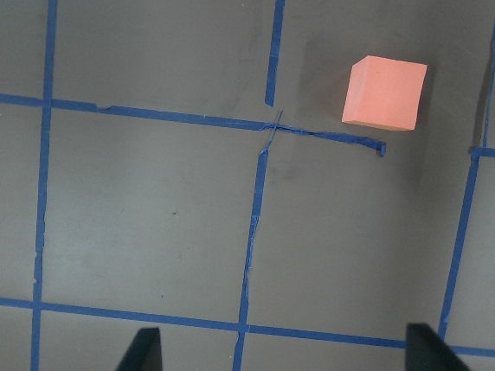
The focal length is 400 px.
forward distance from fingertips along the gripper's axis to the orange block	23.9 centimetres
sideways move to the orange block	right by 11.2 centimetres
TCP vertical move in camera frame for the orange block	up
